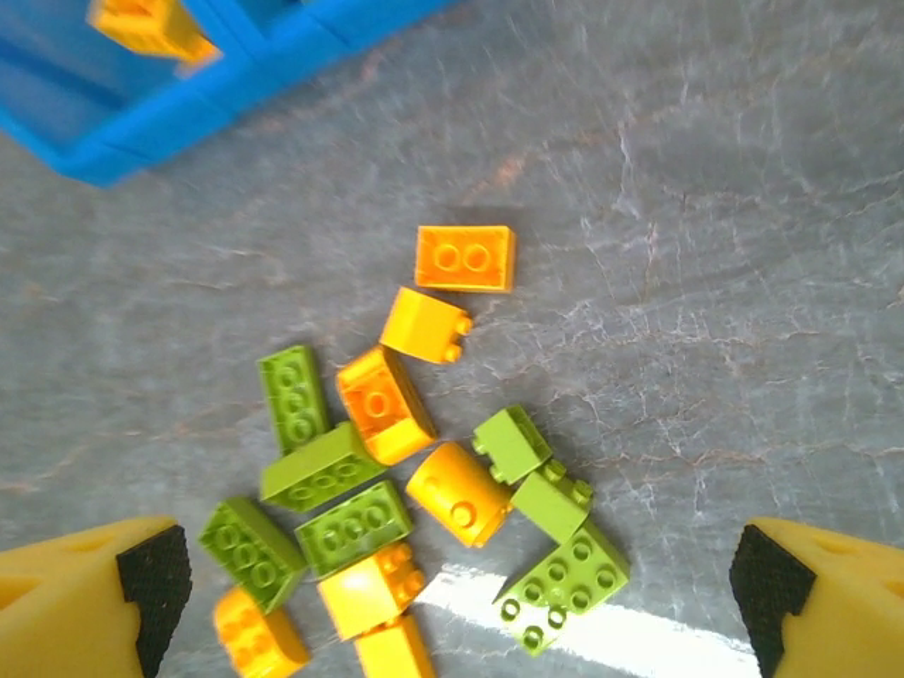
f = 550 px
Considering the lime green lego at pixel (252, 550) and the orange brick at pixel (372, 592), which is farther from the gripper's fingertip position? lime green lego
Which direction on screen, down or up, brings the orange block at pixel (456, 490) to the orange brick at pixel (372, 592)? down
To place the lime green lego at pixel (252, 550) at the orange block at pixel (456, 490), which direction across the image would it travel, left or right? right
